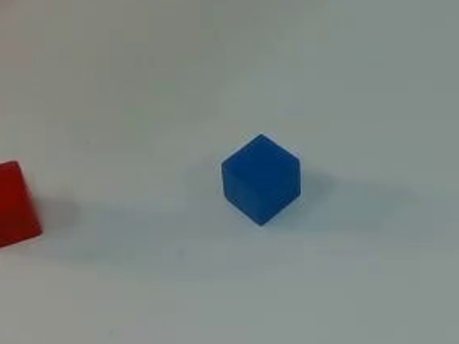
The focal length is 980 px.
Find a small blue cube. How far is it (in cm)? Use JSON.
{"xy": [259, 178], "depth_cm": 48.7}
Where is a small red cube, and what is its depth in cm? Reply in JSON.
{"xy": [0, 202], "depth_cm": 48.2}
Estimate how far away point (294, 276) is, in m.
0.481
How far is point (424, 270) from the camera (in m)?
0.482
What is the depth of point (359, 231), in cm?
49.9
